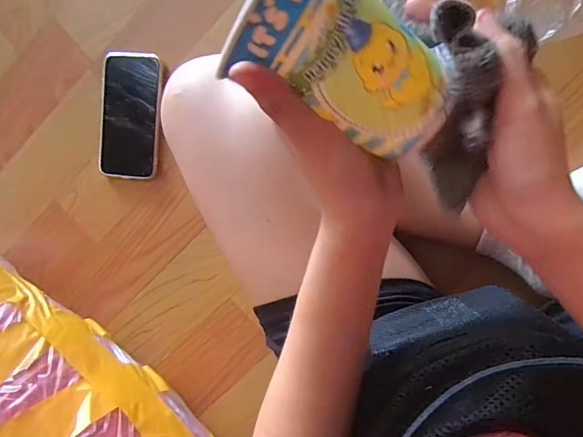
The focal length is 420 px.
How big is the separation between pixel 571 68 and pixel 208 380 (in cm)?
54.7

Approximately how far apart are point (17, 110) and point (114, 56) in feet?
0.53

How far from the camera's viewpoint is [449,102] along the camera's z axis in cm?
21.3

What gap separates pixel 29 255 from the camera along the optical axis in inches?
22.62

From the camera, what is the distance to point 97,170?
0.53 m

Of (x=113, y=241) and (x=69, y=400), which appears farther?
(x=113, y=241)

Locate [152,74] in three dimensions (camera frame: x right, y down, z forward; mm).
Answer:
(-165, -171, 500)

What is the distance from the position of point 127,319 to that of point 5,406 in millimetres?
174

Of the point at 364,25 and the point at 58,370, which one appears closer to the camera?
the point at 364,25

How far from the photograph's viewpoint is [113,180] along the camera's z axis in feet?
1.74

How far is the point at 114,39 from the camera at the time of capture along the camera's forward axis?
52.7 centimetres

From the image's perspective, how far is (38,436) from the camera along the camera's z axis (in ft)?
1.28

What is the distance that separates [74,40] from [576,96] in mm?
597

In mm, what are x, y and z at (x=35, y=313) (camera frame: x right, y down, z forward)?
(-276, 103, 454)

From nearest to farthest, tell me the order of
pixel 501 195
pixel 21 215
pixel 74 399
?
1. pixel 501 195
2. pixel 74 399
3. pixel 21 215

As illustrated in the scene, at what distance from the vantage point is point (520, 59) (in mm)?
204

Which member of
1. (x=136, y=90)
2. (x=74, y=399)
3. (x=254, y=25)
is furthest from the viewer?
(x=136, y=90)

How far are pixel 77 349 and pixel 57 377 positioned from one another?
1.32 inches

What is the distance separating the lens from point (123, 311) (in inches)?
21.67

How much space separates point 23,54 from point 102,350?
392mm

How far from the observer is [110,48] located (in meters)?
0.52

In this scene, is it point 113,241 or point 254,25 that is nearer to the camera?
point 254,25

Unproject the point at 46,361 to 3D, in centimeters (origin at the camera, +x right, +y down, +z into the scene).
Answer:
(-24.7, 14.5, 42.6)
